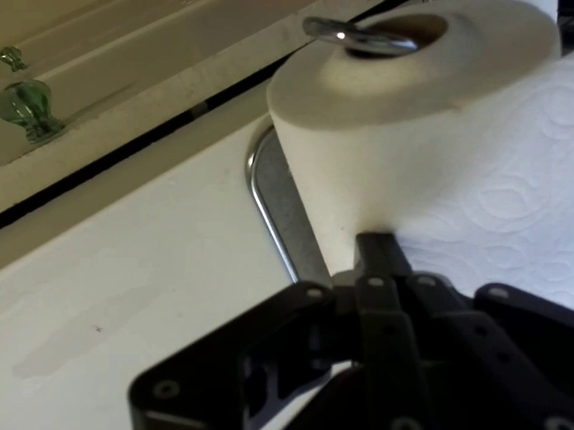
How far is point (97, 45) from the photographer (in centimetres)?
57.8

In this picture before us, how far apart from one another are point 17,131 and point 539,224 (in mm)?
317

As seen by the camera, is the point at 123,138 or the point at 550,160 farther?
the point at 123,138

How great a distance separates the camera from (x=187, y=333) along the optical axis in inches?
10.78

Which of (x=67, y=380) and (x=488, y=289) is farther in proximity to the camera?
(x=67, y=380)

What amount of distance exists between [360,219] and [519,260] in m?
0.067

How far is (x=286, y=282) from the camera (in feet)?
0.991

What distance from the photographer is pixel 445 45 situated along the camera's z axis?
155mm

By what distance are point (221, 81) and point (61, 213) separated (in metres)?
0.121

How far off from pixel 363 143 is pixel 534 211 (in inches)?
2.86

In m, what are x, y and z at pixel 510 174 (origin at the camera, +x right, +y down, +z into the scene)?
(0.078, -0.014, 0.152)

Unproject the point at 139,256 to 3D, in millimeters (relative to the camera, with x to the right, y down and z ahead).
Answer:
(-80, 23, 238)

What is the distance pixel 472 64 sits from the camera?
14.8 centimetres

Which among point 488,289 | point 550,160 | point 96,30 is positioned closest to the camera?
point 488,289

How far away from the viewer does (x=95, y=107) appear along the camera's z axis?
0.267 metres

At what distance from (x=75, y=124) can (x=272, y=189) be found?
0.117 m

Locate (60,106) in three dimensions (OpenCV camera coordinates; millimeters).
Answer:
(-157, -76, 308)

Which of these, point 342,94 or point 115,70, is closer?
point 342,94

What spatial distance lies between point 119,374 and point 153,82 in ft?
0.576

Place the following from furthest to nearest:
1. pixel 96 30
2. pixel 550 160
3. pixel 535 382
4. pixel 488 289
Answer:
pixel 96 30, pixel 550 160, pixel 488 289, pixel 535 382

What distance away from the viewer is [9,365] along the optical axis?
22.4 centimetres

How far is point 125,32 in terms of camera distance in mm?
592

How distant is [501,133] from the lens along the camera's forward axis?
143 mm
